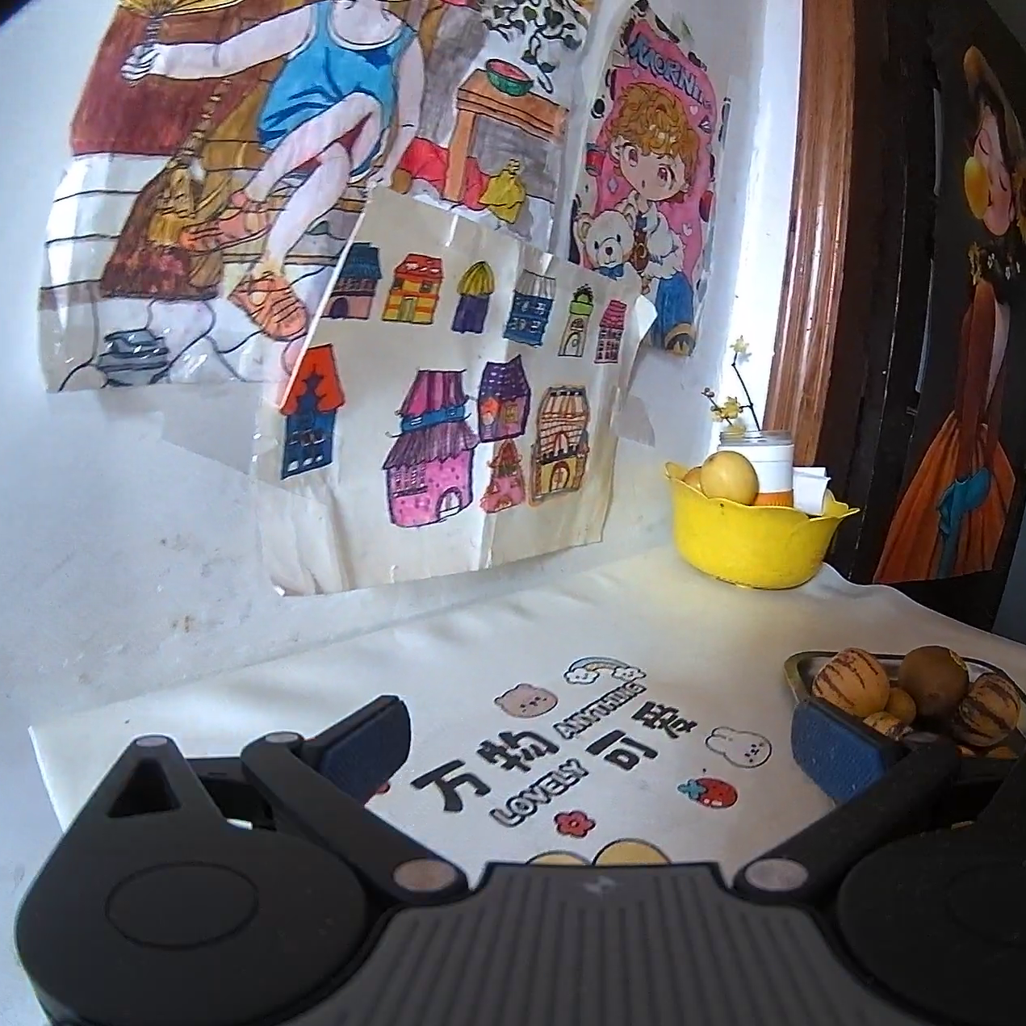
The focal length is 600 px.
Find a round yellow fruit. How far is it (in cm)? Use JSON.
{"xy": [726, 475], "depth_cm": 55.0}
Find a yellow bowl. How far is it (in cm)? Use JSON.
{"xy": [772, 548], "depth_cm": 57.0}
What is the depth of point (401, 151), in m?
0.306
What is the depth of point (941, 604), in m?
1.174
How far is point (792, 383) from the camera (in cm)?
69.0
